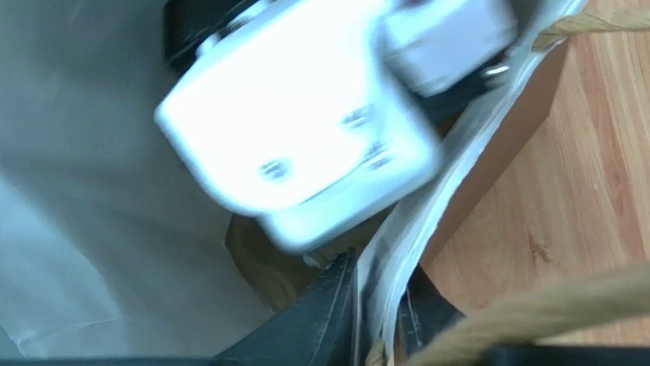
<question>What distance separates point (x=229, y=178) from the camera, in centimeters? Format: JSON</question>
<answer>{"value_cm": 11}</answer>
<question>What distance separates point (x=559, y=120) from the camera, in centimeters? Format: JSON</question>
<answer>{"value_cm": 36}</answer>
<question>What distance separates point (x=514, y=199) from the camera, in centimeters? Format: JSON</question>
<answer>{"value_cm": 36}</answer>
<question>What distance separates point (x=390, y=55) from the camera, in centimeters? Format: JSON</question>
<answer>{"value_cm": 10}</answer>
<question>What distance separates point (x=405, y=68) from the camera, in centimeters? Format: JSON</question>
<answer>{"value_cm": 10}</answer>
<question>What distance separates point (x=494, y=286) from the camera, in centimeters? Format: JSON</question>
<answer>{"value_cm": 35}</answer>
